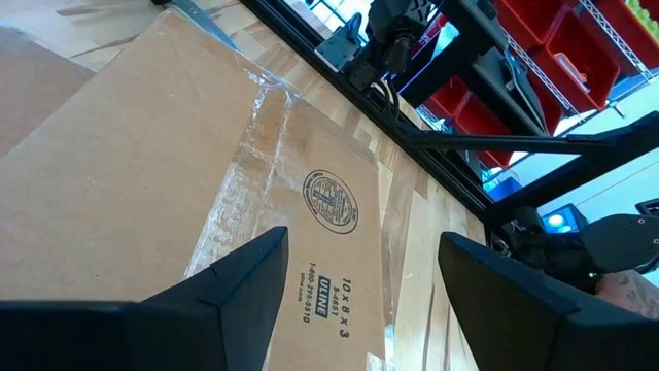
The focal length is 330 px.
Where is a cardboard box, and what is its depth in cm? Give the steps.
Location: (186, 158)
Edge pixels: (27, 139), (379, 233)
Span in the image = sqrt((379 - 27)**2 + (233 - 139)**2) = 364 px
Actual span ~ 22.0 cm
Depth = focal length * actual span / span in the image = 330 * 22.0 / 364 = 19.9 cm
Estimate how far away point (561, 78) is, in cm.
200.1
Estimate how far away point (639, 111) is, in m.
2.19
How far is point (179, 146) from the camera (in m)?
0.19
